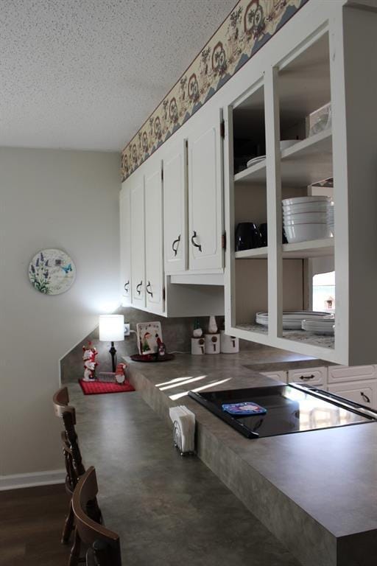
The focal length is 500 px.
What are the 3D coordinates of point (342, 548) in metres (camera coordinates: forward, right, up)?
(1.20, 0.37, -0.64)

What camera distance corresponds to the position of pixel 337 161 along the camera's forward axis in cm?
127

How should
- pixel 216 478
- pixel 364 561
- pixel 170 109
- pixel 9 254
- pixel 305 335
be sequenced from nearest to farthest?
1. pixel 364 561
2. pixel 305 335
3. pixel 216 478
4. pixel 170 109
5. pixel 9 254

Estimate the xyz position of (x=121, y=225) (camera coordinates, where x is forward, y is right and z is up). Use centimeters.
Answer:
(399, -54, 46)

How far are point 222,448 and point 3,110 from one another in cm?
234

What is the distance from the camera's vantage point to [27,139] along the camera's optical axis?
3613 mm

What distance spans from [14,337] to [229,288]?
7.93 feet

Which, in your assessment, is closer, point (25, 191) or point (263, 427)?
point (263, 427)

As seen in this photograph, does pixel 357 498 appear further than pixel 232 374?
No

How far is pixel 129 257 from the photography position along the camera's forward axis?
3715 millimetres

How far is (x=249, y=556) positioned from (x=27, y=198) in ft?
10.4

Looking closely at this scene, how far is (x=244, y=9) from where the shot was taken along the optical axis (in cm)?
177

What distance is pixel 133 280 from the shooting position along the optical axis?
3.60 meters

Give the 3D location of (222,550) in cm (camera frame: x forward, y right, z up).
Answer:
(141, 10, -76)

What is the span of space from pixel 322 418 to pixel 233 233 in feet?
2.91

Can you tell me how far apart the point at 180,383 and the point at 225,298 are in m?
0.99

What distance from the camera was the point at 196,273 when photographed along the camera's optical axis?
7.59 feet

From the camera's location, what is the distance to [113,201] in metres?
4.05

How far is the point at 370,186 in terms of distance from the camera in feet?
4.13

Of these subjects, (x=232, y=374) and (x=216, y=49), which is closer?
(x=216, y=49)

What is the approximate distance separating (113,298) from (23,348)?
2.58ft

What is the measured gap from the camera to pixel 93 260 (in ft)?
13.1

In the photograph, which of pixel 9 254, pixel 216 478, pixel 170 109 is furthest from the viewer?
pixel 9 254
